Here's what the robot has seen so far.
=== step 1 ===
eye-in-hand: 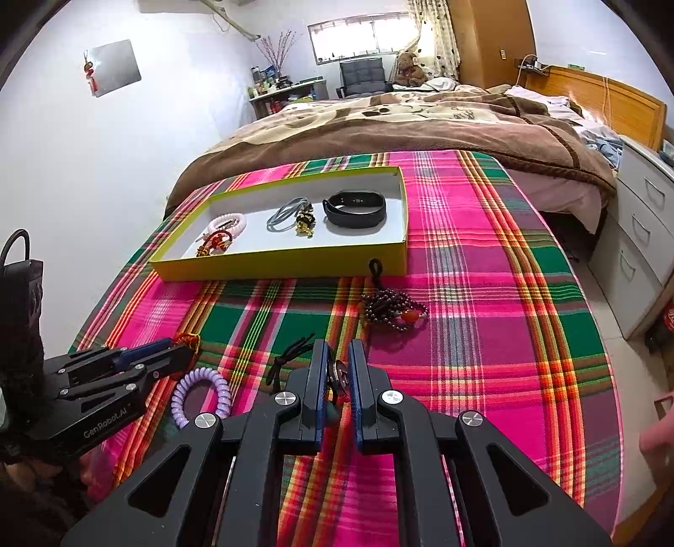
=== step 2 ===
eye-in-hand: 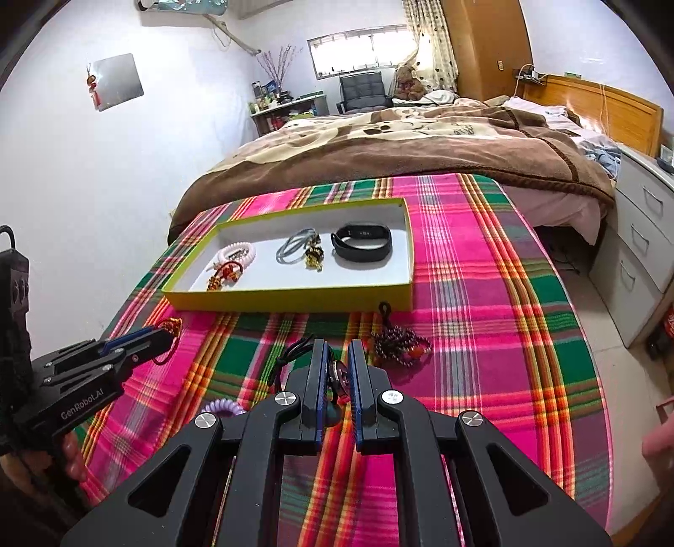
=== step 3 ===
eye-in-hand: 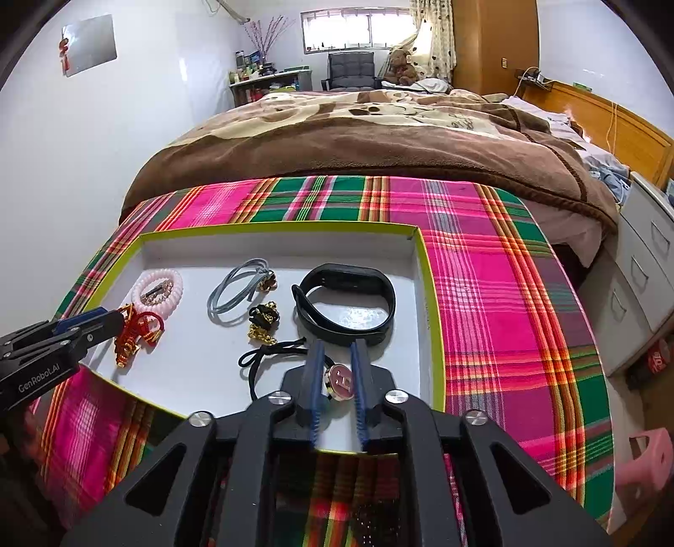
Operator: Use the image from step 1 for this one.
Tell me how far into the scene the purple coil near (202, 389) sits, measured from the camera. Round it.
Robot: roughly 16 cm
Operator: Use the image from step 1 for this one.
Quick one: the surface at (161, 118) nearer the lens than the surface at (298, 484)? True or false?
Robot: false
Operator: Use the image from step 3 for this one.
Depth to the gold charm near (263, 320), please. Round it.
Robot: roughly 16 cm
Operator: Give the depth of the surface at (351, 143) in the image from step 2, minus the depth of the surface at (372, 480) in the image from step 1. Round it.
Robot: 73 cm
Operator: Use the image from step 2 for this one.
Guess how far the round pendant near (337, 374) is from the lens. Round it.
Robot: roughly 12 cm
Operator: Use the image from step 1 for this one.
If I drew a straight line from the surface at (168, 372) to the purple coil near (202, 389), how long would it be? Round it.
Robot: roughly 3 cm
